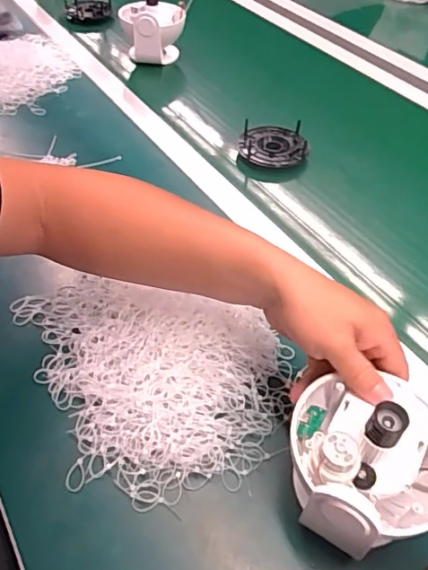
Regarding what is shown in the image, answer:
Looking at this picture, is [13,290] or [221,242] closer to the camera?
[221,242]

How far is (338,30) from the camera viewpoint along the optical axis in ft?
3.434

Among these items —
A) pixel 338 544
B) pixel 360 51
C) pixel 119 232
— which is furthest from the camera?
pixel 360 51

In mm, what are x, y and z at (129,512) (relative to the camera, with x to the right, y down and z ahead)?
(-66, 175, 401)

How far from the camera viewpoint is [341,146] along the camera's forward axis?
2.706ft

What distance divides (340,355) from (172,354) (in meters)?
0.156

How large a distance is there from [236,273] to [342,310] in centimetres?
8.6

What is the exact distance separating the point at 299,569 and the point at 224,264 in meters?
0.232

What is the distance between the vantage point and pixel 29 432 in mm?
441

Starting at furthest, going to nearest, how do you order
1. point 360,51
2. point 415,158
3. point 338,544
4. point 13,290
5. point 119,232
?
point 360,51
point 415,158
point 13,290
point 119,232
point 338,544

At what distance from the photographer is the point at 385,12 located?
1.203 metres

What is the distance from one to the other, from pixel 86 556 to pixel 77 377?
144mm

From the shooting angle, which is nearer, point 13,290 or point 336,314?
point 336,314

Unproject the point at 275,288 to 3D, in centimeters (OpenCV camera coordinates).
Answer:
(4.7, 0.2, 39.7)

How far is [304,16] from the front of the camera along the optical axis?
1100 millimetres

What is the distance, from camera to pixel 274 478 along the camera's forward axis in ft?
1.385

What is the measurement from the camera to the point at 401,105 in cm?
86.9

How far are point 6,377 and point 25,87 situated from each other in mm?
531

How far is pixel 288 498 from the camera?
1.360 feet

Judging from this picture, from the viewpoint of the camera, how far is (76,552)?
1.252 ft

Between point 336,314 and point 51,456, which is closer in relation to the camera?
point 336,314

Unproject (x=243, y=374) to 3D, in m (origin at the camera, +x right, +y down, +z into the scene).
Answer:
(0.027, 0.081, 0.468)

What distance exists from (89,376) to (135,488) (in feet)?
0.348
